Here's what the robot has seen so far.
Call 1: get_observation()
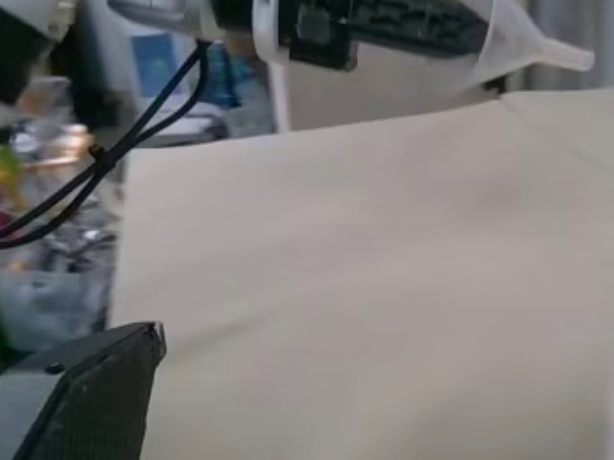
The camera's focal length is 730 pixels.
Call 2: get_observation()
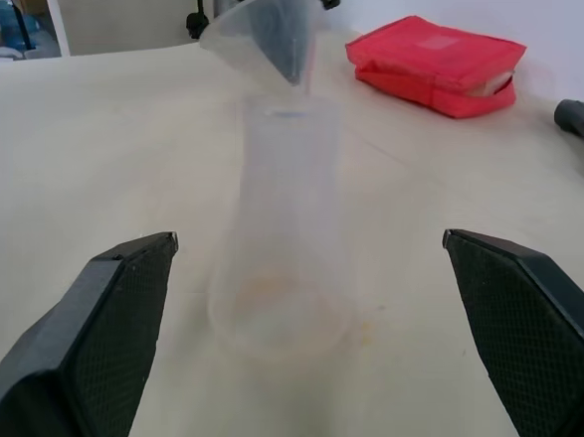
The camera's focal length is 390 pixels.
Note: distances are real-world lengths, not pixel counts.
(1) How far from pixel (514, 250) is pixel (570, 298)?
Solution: They're about 1.5 centimetres apart.
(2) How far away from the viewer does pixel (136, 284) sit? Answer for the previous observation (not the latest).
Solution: Looks like 48.5 centimetres.
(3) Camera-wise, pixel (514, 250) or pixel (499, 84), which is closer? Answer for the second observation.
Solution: Pixel (514, 250) is closer to the camera.
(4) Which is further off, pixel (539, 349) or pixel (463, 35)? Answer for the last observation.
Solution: Pixel (463, 35) sits farther back.
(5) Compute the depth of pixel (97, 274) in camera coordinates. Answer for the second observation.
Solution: About 7.0 centimetres.
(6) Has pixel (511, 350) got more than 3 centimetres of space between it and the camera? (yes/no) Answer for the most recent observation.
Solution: Yes.
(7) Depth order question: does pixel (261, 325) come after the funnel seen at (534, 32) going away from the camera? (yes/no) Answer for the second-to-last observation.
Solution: Yes.
